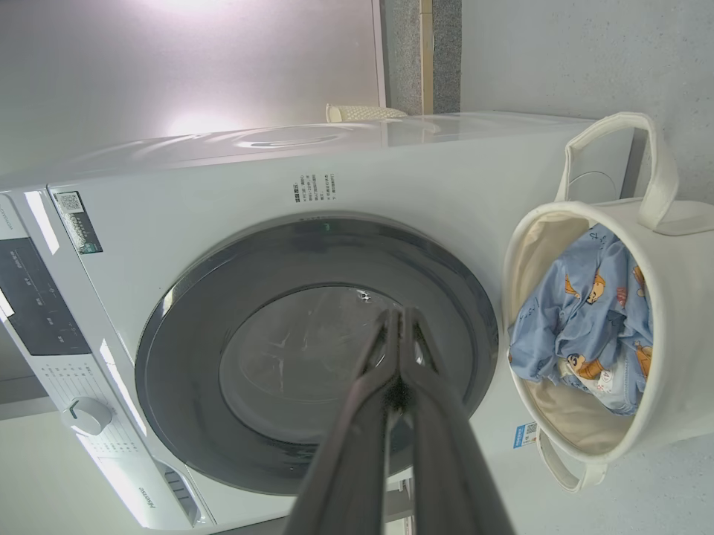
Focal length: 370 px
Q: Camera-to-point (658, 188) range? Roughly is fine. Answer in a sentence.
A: The camera is 11 inches from point (658, 188).
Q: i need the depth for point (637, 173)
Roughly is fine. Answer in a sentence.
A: Point (637, 173) sits about 17 inches away.
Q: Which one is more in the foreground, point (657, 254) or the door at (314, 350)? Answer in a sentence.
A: Point (657, 254) is nearer the lens.
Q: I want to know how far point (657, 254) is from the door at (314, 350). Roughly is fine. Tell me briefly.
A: Close to 17 inches.
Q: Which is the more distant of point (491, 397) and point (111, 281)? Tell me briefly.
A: point (491, 397)
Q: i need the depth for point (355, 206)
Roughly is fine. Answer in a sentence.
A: The camera is 17 inches from point (355, 206).
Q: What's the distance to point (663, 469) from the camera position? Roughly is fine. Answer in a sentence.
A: It's roughly 20 inches from the lens.
